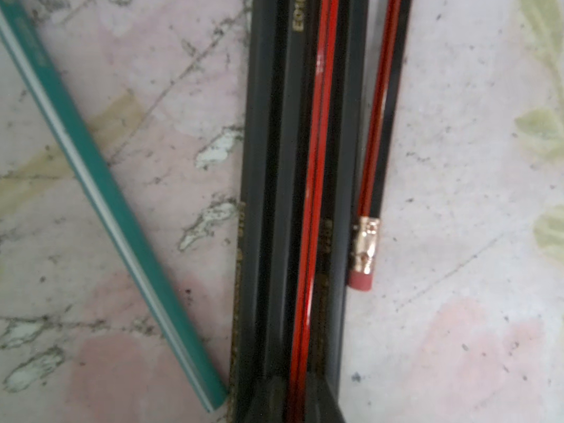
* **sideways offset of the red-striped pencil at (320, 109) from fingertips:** 7 mm to the right
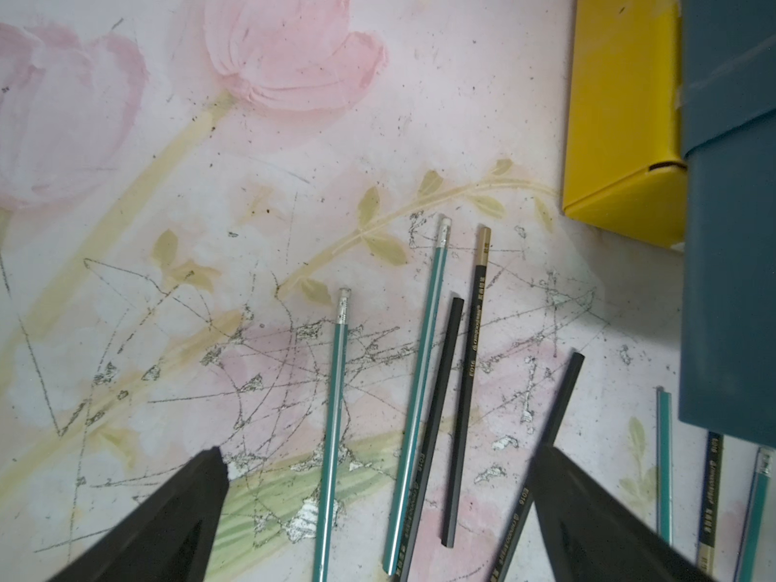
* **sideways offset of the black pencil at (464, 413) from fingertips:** 51 mm to the right
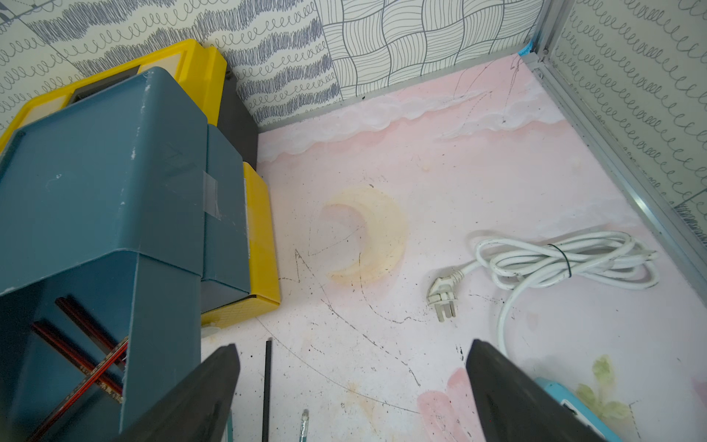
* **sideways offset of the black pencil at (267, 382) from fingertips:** 107 mm to the left
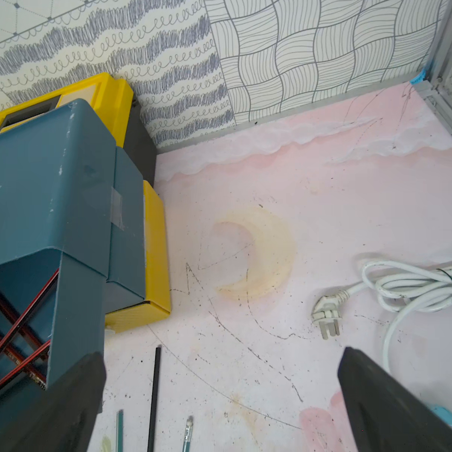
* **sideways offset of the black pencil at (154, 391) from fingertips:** 88 mm to the left
